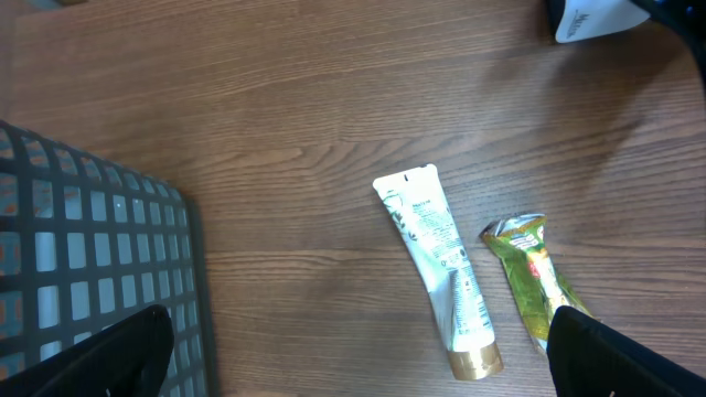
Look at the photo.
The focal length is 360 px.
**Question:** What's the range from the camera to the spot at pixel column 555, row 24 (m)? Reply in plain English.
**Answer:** The spot at pixel column 555, row 24 has a depth from the camera of 0.37 m.

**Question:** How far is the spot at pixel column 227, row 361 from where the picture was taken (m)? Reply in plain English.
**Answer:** The distance between the lens and the spot at pixel column 227, row 361 is 0.43 m.

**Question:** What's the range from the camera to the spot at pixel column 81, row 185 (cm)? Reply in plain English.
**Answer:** The spot at pixel column 81, row 185 sits 27 cm from the camera.

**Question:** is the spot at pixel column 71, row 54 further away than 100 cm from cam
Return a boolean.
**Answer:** False

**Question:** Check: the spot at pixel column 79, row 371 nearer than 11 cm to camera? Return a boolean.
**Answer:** True

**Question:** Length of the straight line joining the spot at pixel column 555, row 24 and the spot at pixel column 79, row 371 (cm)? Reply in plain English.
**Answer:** Measured point to point, the spot at pixel column 555, row 24 and the spot at pixel column 79, row 371 are 45 cm apart.

